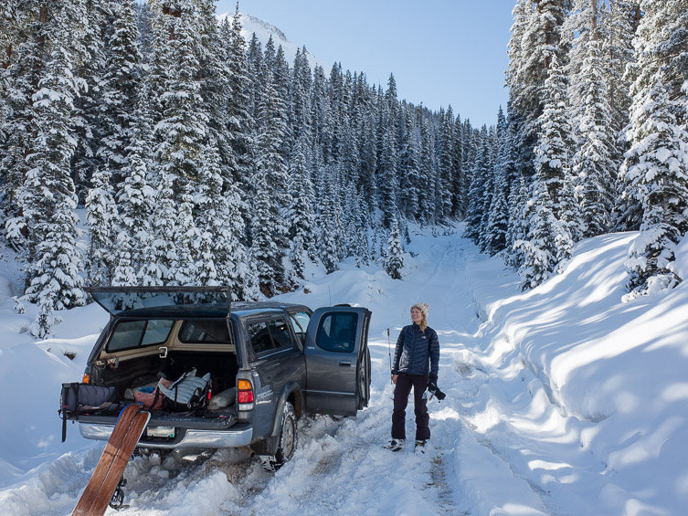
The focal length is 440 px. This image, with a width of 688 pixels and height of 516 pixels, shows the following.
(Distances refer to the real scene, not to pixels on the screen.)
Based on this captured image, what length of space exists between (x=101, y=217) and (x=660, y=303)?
59.8ft

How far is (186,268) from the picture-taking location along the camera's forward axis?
18359 millimetres

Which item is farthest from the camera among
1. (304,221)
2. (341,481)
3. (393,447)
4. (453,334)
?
(304,221)

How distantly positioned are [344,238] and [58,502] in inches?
1847

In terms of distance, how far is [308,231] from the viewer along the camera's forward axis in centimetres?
3649

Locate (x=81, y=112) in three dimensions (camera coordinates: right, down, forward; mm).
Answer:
(-16663, -9229, 26325)

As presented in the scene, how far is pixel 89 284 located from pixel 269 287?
12093 millimetres

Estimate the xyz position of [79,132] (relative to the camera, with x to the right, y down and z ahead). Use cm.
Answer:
(-1688, -797, 2638)

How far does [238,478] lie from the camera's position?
5135 mm

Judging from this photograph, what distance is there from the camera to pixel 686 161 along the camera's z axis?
1148 cm

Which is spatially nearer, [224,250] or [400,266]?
[224,250]

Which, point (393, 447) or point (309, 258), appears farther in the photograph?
point (309, 258)

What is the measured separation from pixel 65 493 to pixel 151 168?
2040 cm

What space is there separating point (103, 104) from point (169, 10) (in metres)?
7.45

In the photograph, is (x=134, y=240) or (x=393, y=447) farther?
(x=134, y=240)

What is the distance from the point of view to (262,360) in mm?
5287

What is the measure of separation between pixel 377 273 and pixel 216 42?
66.7 feet

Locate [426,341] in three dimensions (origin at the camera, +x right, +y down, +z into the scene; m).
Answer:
(1.16, 1.20, 6.44)

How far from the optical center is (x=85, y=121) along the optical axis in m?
25.6

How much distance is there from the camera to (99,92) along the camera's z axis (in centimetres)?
2790

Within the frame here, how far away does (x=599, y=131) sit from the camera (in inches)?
931

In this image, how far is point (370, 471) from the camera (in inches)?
217

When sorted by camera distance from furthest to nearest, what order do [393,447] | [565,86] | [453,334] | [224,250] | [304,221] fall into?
[304,221]
[565,86]
[224,250]
[453,334]
[393,447]
